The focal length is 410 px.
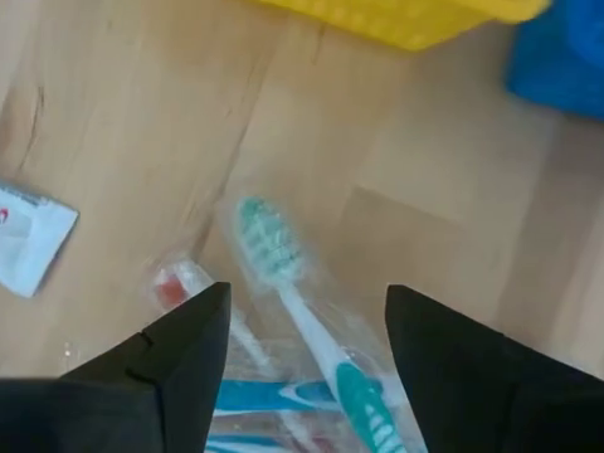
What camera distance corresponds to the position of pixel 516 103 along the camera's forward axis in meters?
0.16

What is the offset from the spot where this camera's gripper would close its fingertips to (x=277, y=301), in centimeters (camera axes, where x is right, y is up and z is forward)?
(-1.4, -0.9, 4.7)

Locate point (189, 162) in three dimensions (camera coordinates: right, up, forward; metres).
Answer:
(-0.044, 0.025, 0.156)

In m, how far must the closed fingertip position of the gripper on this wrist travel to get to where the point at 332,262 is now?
0.05

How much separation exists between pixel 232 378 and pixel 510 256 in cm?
11.8

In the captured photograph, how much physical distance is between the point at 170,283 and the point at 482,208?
0.409 feet

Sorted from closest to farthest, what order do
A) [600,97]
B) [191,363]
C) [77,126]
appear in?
1. [191,363]
2. [600,97]
3. [77,126]

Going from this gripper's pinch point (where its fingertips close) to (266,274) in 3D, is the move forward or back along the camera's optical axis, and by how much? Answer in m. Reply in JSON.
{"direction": "forward", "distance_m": 0.038}

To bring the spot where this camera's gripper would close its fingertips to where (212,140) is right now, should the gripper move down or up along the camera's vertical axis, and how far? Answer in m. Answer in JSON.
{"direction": "up", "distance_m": 0.053}

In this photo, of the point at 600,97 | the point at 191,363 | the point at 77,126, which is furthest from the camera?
the point at 77,126

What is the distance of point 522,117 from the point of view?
163mm

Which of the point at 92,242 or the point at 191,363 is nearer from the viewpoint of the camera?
the point at 191,363

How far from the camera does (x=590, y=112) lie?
15.3cm

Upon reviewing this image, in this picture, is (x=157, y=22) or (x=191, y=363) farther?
(x=157, y=22)

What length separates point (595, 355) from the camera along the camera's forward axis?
17.0 cm

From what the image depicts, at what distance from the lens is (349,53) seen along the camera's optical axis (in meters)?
0.16

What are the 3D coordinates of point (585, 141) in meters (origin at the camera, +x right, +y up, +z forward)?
(0.110, 0.033, 0.164)

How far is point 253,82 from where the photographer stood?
15.6cm

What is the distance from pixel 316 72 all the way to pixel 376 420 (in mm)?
126

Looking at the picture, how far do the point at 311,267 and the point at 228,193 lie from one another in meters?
0.04

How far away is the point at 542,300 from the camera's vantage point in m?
0.17

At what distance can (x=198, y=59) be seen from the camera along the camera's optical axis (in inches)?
6.09

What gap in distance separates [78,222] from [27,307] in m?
0.04

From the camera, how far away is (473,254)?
165 mm

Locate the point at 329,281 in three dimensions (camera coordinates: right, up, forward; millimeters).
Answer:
(10, -22, 161)

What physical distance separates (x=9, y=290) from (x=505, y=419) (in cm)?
17.1

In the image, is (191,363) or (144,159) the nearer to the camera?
(191,363)
